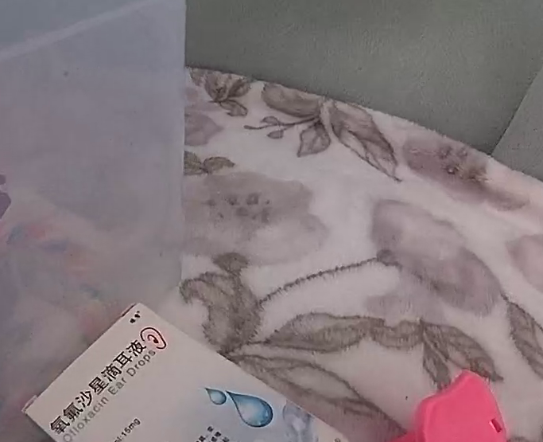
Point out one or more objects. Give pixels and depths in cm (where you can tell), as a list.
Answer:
- clear container (44, 107)
- floral blanket (482, 283): 18.6 cm

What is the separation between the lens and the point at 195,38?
263mm

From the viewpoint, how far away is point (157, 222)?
13.9 cm

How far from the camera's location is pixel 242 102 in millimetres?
267

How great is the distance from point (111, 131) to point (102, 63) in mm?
17

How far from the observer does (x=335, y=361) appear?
0.153 m

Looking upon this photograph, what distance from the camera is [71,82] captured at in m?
0.082

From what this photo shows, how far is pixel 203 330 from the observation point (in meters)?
0.157

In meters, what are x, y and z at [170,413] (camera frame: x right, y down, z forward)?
(-0.024, 0.047, 0.112)

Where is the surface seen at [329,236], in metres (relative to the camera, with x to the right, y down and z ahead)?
(0.023, 0.006, 0.196)

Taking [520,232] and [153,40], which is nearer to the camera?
[153,40]

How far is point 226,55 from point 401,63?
0.314 ft

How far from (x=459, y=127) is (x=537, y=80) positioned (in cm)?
5.4

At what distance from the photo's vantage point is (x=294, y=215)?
20.4cm

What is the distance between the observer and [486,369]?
6.13 inches

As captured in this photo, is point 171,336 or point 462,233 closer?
point 171,336

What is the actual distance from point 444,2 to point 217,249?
0.154 metres

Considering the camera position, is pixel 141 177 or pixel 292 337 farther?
pixel 292 337
